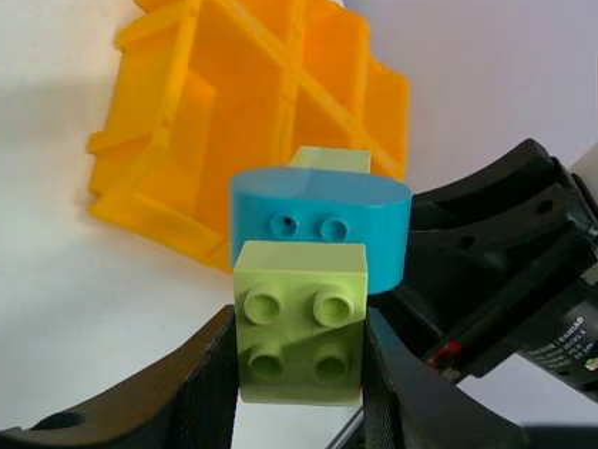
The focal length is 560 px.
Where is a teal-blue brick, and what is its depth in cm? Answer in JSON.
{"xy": [282, 203], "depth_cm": 15.8}
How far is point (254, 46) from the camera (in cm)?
44.6
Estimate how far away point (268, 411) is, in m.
0.530
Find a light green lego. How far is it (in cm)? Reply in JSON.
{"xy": [298, 291], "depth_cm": 12.9}
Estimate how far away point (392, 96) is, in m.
0.700
